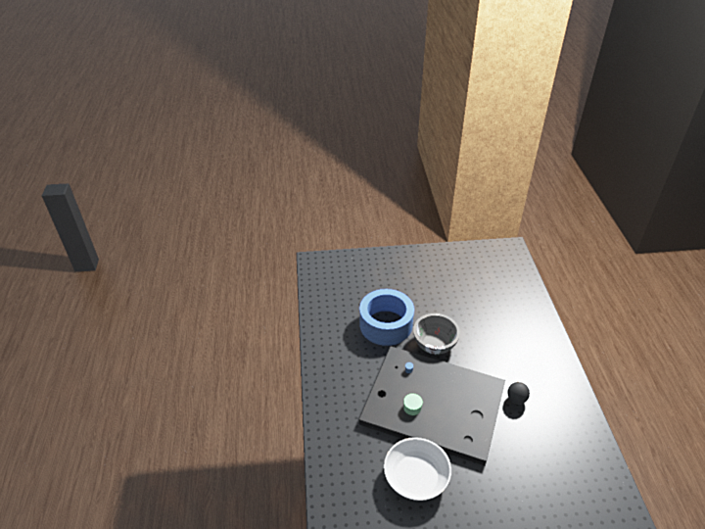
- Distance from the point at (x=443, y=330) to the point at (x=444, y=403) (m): 0.168
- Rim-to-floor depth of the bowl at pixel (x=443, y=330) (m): 0.035
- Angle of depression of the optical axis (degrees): 43
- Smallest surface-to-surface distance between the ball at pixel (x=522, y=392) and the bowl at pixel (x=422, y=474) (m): 0.166
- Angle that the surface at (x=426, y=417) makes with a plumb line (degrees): 90
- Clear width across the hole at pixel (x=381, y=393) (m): 0.016
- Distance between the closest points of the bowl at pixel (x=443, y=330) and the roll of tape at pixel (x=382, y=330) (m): 0.009
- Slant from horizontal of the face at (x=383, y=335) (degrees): 90
